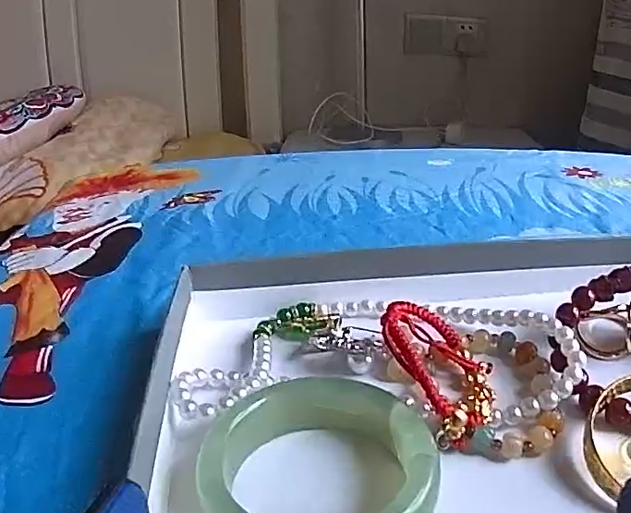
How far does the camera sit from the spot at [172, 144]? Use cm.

Approx. 113.3 cm.

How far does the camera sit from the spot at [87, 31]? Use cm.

Approx. 110.5 cm.

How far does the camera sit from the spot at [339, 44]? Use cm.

Approx. 113.1 cm.

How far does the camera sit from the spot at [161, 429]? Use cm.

Approx. 18.8 cm.

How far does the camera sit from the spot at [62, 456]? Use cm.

Approx. 20.0 cm.

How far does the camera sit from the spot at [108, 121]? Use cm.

Approx. 102.0 cm.

